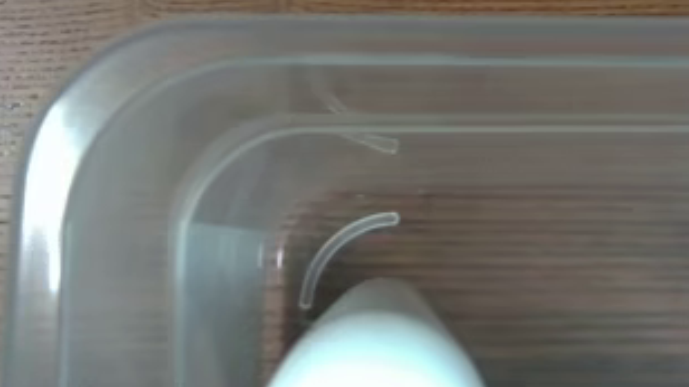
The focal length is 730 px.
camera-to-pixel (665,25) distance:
7 in.
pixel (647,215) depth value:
7 in.
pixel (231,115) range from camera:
7 in.
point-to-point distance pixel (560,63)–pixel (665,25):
1 in.
